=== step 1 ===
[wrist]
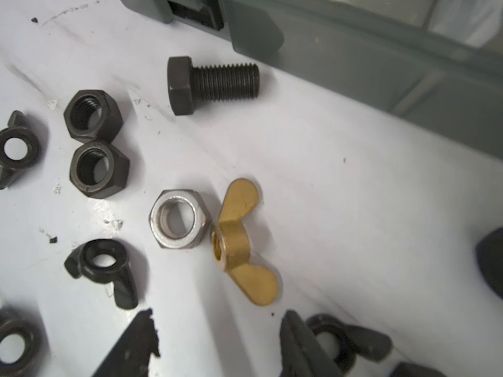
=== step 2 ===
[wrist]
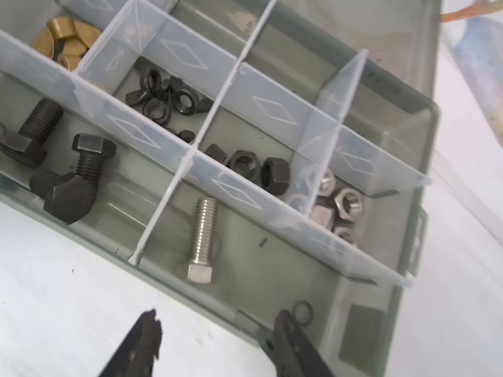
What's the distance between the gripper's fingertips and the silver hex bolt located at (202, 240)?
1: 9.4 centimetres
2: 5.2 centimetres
1
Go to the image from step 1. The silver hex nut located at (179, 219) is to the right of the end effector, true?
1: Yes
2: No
2
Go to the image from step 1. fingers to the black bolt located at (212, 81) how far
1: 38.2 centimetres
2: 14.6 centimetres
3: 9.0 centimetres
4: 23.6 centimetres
3
